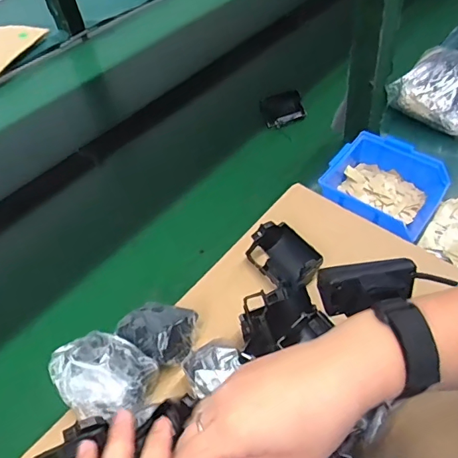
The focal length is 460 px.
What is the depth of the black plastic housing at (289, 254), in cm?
47.1
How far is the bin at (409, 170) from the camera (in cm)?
58.7
